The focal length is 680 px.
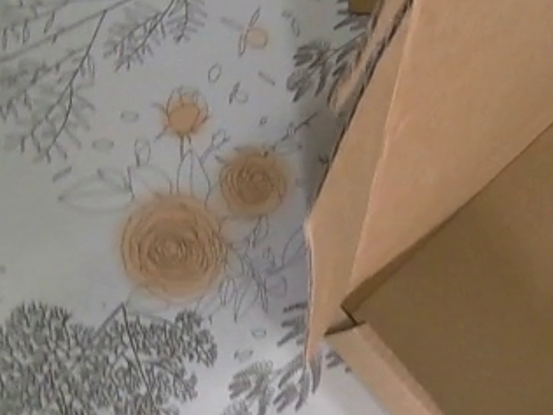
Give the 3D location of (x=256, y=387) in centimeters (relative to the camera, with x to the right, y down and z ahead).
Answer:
(-0.8, 7.0, 26.2)

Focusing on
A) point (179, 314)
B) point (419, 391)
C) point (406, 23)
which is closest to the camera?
point (406, 23)

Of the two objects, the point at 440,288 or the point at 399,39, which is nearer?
the point at 399,39

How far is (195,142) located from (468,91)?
0.135 m

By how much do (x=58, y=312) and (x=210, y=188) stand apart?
0.243ft

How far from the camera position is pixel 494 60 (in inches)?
6.88

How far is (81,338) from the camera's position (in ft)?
0.832

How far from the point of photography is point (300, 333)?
27.2 centimetres

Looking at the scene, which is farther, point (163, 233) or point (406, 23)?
point (163, 233)

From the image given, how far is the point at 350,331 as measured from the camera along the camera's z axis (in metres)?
0.239

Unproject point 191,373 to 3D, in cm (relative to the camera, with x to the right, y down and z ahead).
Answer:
(-3.2, 6.3, 25.9)

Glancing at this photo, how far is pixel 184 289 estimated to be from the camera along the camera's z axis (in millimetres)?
267

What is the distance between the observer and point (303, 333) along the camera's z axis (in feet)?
0.892

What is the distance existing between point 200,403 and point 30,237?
0.284 feet

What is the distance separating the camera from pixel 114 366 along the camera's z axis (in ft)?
0.832

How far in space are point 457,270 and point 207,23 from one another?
5.89 inches

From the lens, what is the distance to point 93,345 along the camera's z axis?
0.254 metres

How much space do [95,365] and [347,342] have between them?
9.2 centimetres

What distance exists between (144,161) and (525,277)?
174 mm

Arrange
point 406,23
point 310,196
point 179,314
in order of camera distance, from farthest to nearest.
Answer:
point 310,196
point 179,314
point 406,23

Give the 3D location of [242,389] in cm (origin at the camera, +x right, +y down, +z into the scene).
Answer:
(-1.3, 7.0, 26.1)

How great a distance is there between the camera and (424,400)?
23.4 cm
